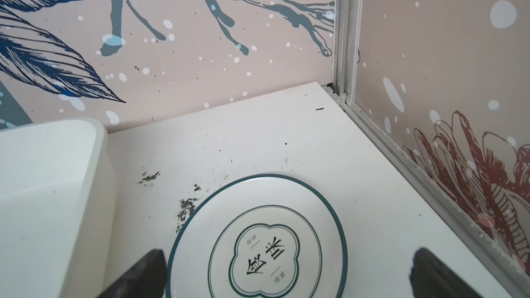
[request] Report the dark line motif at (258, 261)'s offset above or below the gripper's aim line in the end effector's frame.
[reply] The gripper should go 15.5 cm down.
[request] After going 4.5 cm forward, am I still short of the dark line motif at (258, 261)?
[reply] Yes
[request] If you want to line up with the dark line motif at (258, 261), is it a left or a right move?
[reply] Easy: left.
